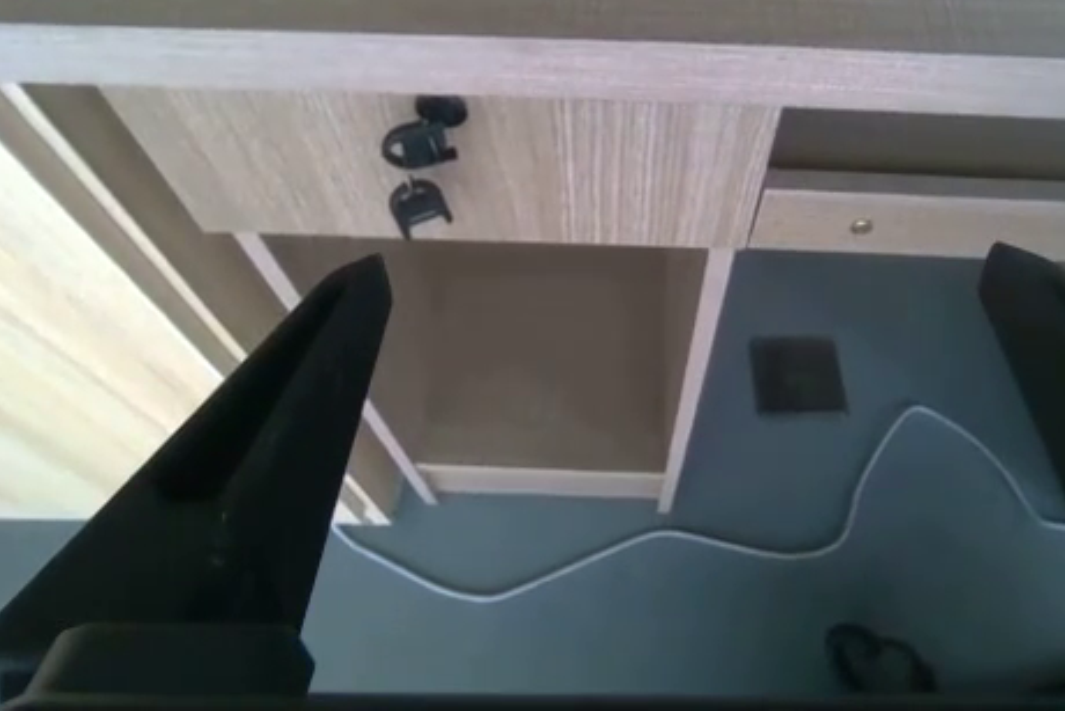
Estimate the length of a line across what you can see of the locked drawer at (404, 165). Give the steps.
True size ≈ 29.0 cm
Edge pixels: (154, 158), (762, 177)
Apparent size = √((762 − 154)² + (177 − 158)²) = 608 px
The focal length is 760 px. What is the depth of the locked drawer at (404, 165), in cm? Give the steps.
Depth = focal length × true size / apparent size = 760 × 29.0 / 608 = 36.2 cm
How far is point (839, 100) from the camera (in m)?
0.300
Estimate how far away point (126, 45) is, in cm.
27.6
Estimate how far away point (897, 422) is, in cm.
99.9
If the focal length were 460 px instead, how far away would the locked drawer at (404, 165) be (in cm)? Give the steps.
Depth = focal length × true size / apparent size = 460 × 29.0 / 608 = 21.9 cm
